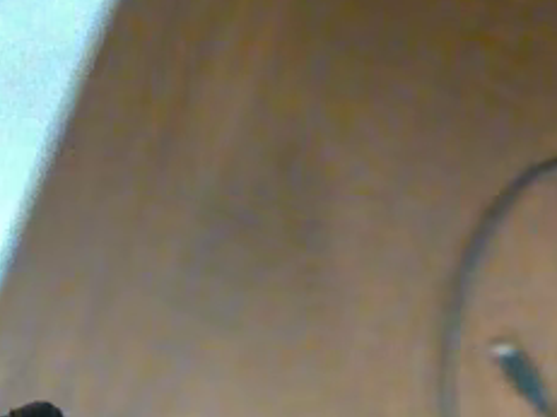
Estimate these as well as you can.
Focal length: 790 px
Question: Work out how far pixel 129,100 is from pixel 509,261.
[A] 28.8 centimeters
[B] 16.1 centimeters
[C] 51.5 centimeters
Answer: [A] 28.8 centimeters

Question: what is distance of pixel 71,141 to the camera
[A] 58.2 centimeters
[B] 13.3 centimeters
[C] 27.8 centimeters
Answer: [A] 58.2 centimeters

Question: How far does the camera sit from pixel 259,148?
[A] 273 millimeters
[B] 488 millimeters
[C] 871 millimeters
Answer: [B] 488 millimeters

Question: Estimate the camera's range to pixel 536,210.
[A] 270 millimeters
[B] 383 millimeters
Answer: [B] 383 millimeters

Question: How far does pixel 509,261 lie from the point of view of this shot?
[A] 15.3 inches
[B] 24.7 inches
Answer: [A] 15.3 inches

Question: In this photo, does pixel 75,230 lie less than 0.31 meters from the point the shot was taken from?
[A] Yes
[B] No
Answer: [B] No

